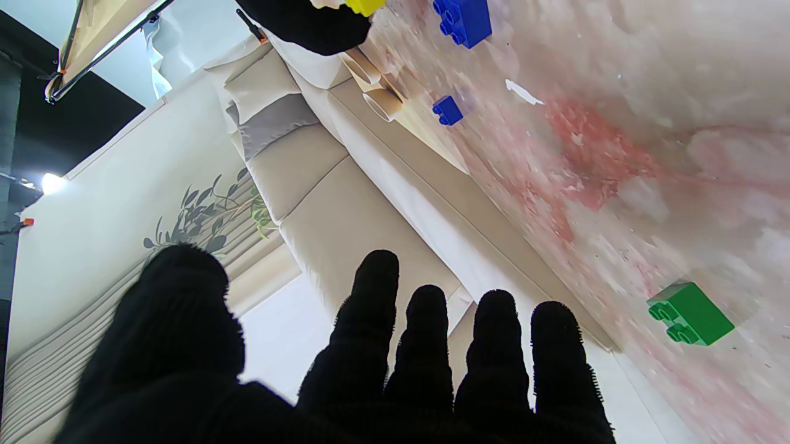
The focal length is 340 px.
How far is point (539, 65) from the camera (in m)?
0.20
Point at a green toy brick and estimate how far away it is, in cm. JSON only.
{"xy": [698, 324], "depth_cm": 19.5}
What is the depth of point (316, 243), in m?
0.63
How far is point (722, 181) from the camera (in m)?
0.14
